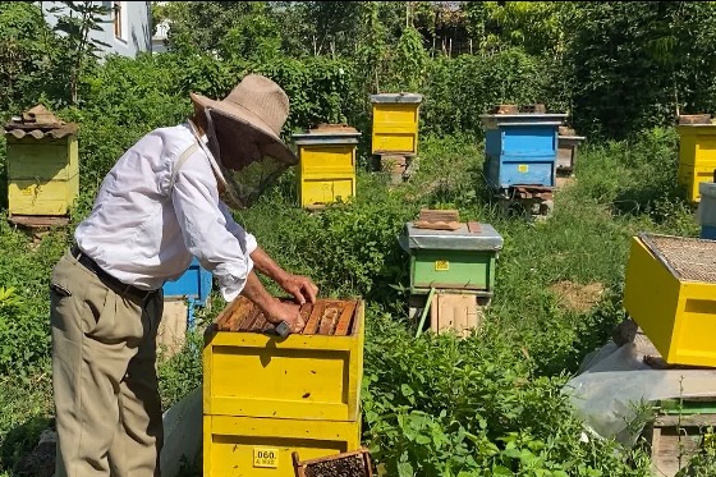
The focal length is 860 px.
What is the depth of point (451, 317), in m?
5.566
